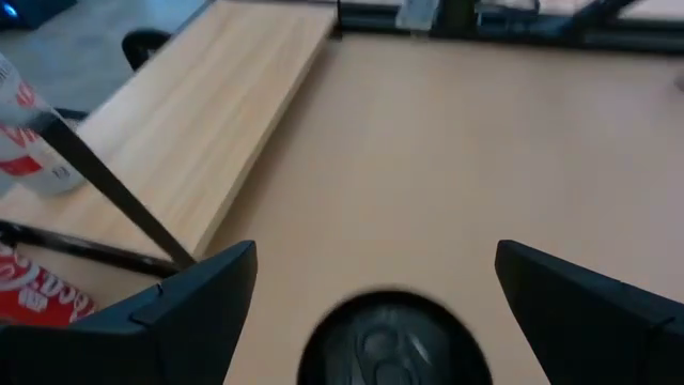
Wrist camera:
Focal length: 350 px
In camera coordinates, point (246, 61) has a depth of 41 cm.
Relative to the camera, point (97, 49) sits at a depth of 207 cm.
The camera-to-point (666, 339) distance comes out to 6 cm.
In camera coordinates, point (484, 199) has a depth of 31 cm.
